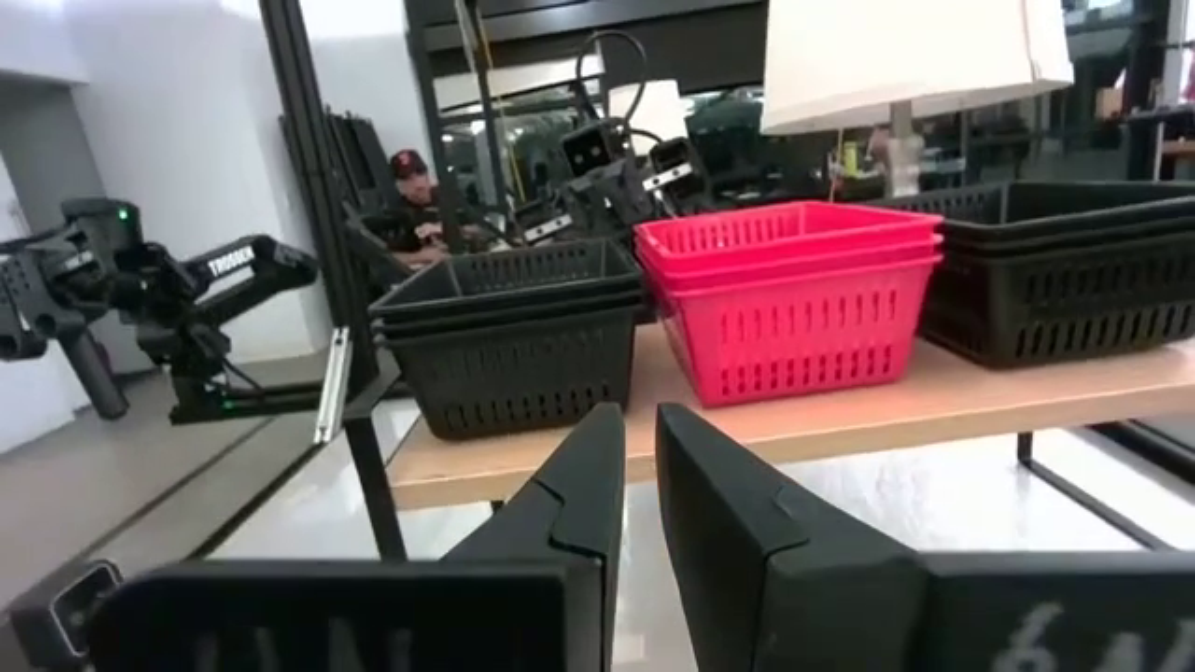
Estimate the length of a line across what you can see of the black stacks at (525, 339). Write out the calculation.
Real span ≈ 9.5 cm
Endpoints: (395, 357), (633, 325)
Span in the image = √((633 - 395)² + (357 - 325)²) = 240 px
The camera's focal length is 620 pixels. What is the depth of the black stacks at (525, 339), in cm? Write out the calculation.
Depth = focal length · real span / span in the image = 620 · 9.5 / 240 = 24.5 cm
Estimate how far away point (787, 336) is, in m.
0.249
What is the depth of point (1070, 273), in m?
0.241
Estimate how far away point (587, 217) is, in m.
0.569
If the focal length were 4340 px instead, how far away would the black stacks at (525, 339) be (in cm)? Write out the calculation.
Depth = focal length · real span / span in the image = 4340 · 9.5 / 240 = 171.8 cm
